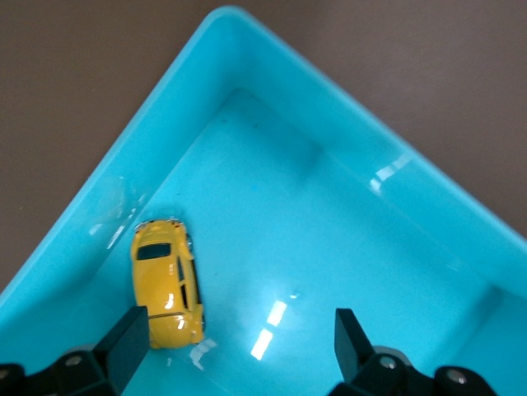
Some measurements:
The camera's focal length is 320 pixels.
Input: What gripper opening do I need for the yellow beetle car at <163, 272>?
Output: Around 46 mm, I'd say.
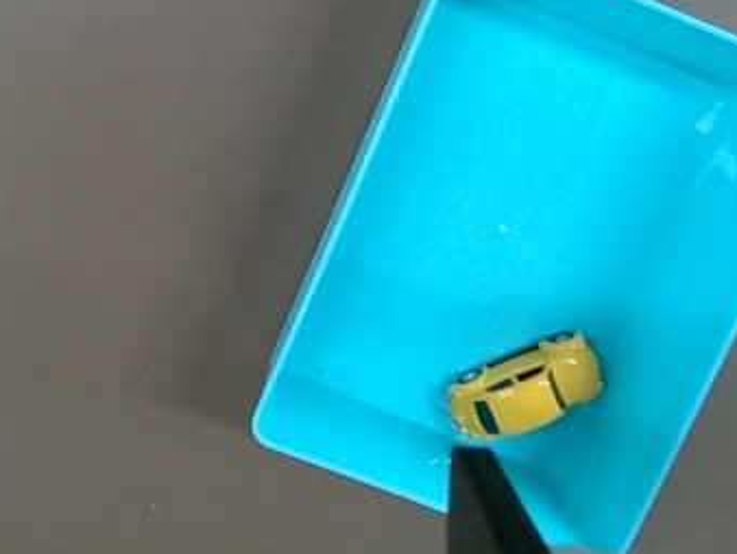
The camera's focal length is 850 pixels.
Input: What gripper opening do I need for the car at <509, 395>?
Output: Around 48 mm, I'd say.
